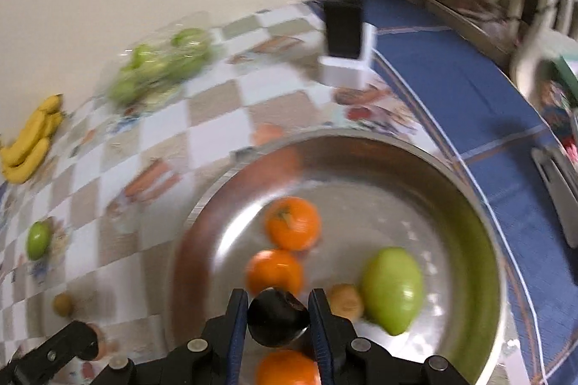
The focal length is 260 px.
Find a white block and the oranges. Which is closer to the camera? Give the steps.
White block: pixel (344, 73), depth ≈ 22.1 cm
Oranges: pixel (292, 223), depth ≈ 16.4 cm
Comparison: 16.4 < 22.1
Closer: oranges
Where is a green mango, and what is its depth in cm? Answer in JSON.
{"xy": [393, 289], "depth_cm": 13.3}
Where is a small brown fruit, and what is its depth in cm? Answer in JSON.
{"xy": [345, 301], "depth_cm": 14.9}
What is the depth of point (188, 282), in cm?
17.8
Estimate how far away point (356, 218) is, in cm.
18.8
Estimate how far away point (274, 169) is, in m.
0.195
